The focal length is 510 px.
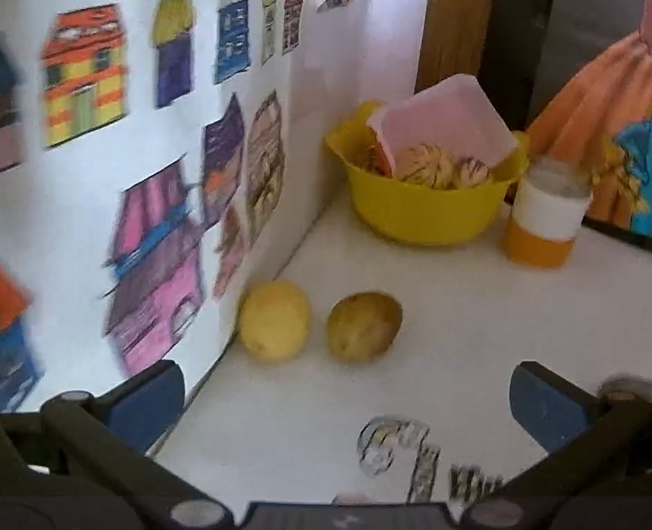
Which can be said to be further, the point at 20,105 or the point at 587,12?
the point at 587,12

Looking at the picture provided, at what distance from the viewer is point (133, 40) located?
0.17 m

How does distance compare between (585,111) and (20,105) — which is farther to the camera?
(585,111)

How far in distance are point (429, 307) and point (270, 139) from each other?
209 mm

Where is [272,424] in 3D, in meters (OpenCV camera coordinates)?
(-0.036, 0.109, 0.336)

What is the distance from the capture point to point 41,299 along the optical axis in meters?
0.17

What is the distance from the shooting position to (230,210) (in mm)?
304

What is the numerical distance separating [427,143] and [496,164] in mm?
89

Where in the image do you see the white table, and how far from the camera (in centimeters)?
(584,315), 46.3 centimeters

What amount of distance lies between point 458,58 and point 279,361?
41.1 centimetres

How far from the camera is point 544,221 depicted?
485mm

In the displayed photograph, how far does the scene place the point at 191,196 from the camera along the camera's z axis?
251mm

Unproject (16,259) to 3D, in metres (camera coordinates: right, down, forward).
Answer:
(-0.110, -0.001, 0.158)

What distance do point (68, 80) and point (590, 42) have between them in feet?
2.55

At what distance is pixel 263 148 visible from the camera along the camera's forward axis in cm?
35.1

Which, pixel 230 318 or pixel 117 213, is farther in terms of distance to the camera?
pixel 230 318

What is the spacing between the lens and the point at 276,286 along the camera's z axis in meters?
0.38

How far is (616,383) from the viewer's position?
0.37 metres
